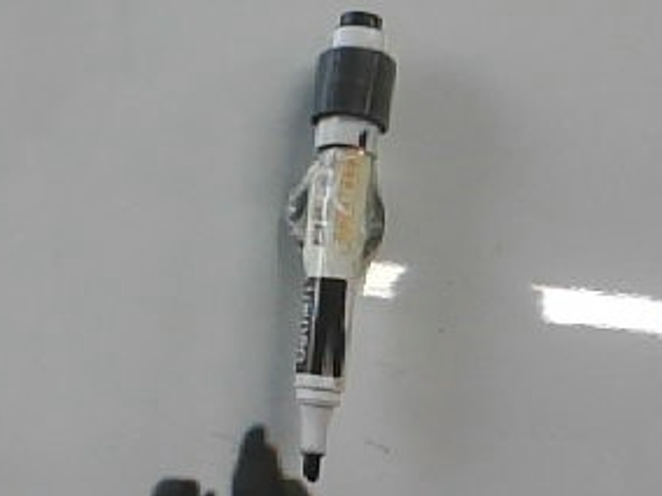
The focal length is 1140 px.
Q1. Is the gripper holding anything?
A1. No, the gripper doesn't appear to be holding anything.

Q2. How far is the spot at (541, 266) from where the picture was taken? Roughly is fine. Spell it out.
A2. Thirty-six centimetres

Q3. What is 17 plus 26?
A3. 17 plus 26 is 43.

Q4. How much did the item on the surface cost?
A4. Can't tell from the photo.

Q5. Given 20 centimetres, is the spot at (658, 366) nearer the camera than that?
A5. No

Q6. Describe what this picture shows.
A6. An uncapped black-tipped marker with clear tape wrapped around its middle and a dark ring near its far end lies on a shiny pale grey surface, with dark gripper parts at the bottom edge.

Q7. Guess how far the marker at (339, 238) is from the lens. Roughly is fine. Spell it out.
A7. Thirty-three centimetres

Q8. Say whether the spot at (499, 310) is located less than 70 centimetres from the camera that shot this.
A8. Yes

